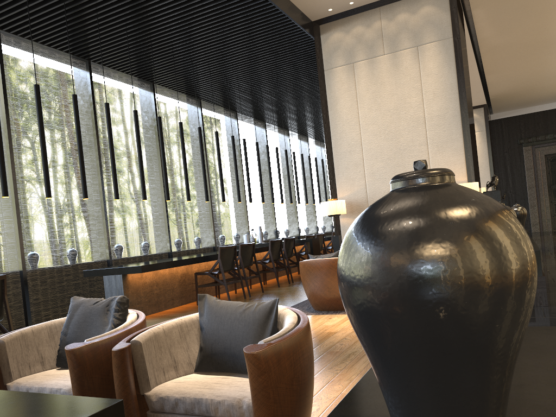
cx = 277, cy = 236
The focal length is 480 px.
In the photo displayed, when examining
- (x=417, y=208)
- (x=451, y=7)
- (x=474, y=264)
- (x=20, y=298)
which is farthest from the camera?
(x=451, y=7)

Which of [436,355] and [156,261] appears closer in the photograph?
[436,355]

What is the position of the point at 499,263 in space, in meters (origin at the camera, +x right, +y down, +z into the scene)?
(0.30, 0.04, 0.65)

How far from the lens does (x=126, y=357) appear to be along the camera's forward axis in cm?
185

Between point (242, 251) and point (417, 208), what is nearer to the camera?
point (417, 208)

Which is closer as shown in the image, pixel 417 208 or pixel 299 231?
pixel 417 208

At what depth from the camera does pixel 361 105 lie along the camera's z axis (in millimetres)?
7307

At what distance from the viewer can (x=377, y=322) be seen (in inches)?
28.0

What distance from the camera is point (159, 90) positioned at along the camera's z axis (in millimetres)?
9164

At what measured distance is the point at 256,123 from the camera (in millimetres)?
12594

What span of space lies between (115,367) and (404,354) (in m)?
1.45

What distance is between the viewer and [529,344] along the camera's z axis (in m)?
1.39

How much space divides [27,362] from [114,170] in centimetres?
421

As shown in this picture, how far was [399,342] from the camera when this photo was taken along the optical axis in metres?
0.70

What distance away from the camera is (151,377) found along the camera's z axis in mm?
1953

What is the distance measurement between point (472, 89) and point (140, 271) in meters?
10.6

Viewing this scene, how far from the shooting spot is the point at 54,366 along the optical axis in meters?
2.49

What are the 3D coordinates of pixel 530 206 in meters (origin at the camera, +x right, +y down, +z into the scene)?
(8.88, -1.09, 16.89)

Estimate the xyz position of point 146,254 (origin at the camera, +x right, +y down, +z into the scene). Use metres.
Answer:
(-2.31, 0.31, 8.43)

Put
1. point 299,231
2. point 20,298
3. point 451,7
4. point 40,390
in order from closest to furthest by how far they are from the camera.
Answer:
point 40,390, point 20,298, point 451,7, point 299,231

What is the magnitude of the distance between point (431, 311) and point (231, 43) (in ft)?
24.8

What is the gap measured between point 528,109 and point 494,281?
18776mm

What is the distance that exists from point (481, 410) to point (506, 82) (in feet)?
47.9
